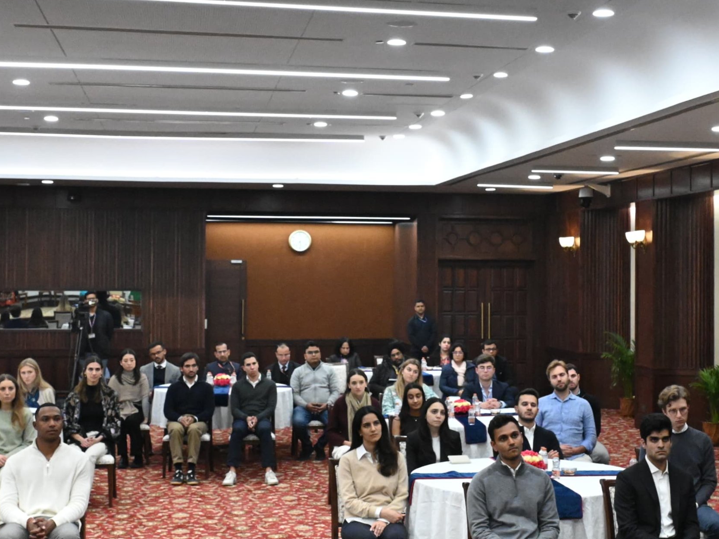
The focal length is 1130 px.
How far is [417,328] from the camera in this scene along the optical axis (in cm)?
1850

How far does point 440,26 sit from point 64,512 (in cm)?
519

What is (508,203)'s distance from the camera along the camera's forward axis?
2025 centimetres

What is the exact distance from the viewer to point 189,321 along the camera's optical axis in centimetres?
1958

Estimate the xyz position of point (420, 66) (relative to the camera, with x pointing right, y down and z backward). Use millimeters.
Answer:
(639, -2118, -11673)

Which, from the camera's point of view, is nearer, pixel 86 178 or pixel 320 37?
pixel 320 37

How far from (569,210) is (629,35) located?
30.5ft

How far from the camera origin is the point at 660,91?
10.1m

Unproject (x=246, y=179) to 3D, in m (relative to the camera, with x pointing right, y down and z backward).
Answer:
(-1.84, -1.49, -18.64)

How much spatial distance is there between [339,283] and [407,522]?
570 inches

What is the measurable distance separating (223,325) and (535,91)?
371 inches

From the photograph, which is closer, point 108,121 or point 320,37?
point 320,37

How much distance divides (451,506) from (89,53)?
6434 mm

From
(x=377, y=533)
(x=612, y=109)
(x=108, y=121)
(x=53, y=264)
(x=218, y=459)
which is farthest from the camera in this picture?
(x=53, y=264)

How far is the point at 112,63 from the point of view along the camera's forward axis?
38.3 ft

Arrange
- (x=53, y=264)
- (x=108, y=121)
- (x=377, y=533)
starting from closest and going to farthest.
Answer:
(x=377, y=533) < (x=108, y=121) < (x=53, y=264)

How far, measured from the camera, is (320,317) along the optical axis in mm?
21471

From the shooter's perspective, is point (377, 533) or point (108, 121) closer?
point (377, 533)

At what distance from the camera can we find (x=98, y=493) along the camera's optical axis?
36.7ft

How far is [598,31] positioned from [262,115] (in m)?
5.98

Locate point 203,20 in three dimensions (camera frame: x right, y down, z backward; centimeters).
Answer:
(-131, -211, -956)

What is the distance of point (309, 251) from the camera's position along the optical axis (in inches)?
844

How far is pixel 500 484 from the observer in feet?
20.9
